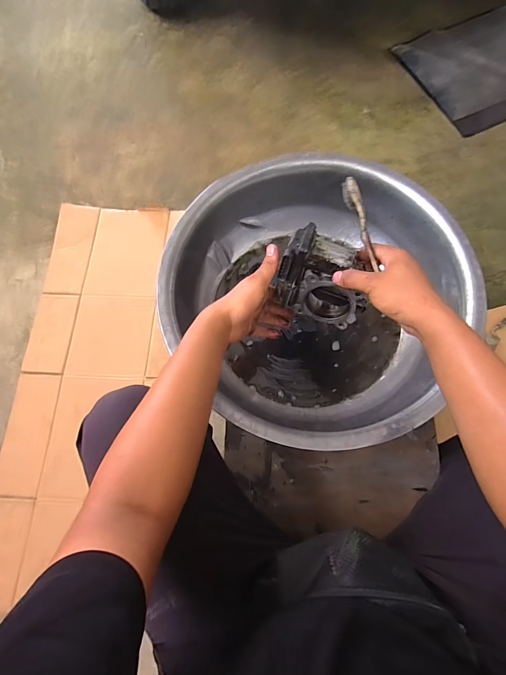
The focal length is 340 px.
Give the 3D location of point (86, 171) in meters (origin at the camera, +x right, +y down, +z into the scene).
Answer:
(-0.600, -0.598, 1.213)

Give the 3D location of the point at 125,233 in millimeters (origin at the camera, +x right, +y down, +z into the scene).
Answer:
(-438, -357, 1154)

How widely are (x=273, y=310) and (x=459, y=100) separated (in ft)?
4.786

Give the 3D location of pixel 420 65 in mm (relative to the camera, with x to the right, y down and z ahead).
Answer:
(673, -1096, 1358)

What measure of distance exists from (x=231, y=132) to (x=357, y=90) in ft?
1.738

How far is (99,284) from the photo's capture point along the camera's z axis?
1110 mm

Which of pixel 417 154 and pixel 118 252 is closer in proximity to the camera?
pixel 118 252

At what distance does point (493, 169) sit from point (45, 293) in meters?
1.613

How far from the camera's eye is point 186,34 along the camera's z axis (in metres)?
1.405

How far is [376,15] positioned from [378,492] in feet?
6.277

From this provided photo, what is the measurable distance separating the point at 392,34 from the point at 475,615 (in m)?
1.999

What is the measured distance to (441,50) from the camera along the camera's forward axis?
1353 mm

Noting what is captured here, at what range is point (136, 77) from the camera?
135.7cm

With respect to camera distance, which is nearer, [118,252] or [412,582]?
[412,582]

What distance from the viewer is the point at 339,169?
2.001 ft

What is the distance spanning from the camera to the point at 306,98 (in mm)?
1310

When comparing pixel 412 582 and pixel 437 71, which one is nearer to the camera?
pixel 412 582

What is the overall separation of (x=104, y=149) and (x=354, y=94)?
98.3cm

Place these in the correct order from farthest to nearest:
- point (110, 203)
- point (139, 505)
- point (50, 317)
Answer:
point (110, 203), point (50, 317), point (139, 505)

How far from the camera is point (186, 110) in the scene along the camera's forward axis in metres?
1.311

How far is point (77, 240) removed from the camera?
44.64 inches

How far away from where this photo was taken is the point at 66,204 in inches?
45.83

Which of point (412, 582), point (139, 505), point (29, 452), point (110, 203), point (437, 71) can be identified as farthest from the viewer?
point (437, 71)
